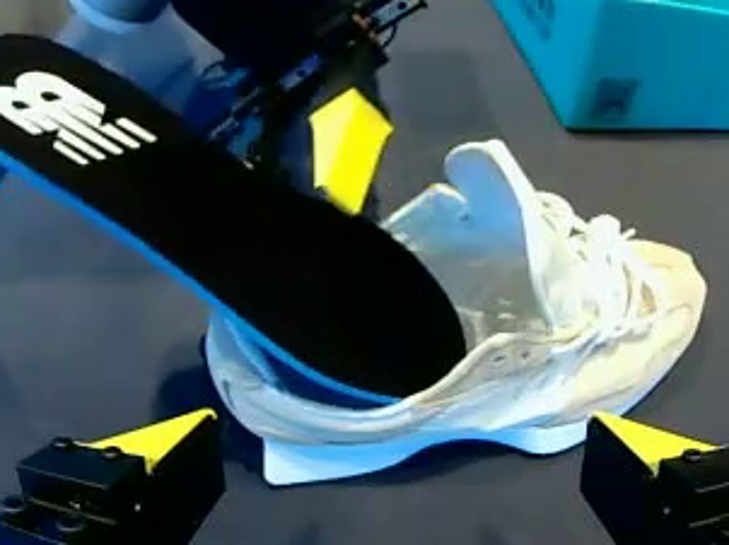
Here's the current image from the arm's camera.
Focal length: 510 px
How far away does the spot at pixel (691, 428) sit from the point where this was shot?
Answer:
26.2 cm
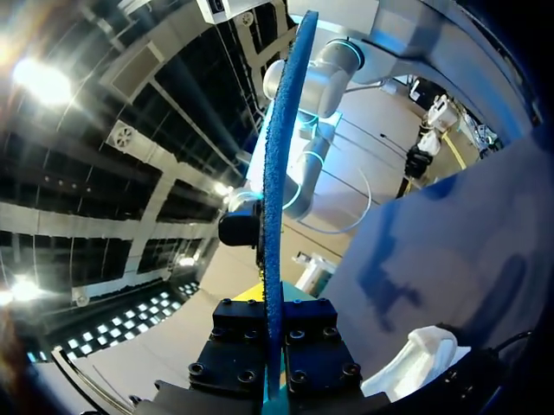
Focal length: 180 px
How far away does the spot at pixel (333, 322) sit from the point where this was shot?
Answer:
6.9 cm
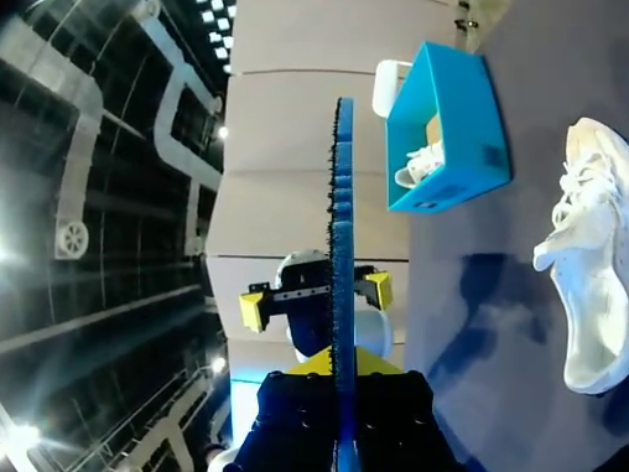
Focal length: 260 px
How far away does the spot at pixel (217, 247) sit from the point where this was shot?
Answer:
171.6 cm
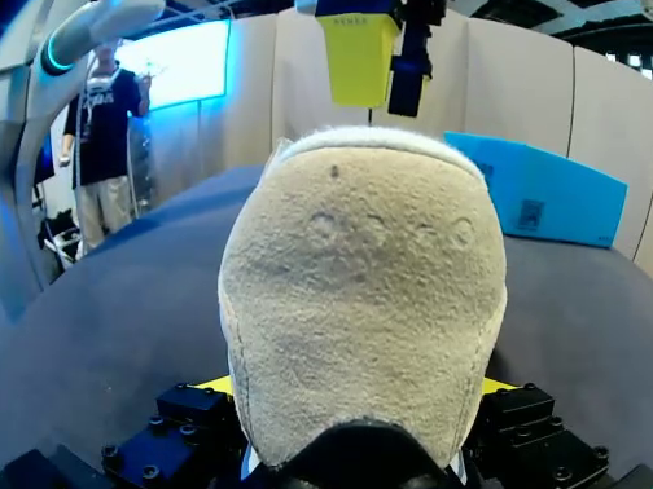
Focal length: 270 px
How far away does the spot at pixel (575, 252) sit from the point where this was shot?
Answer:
29.5 cm
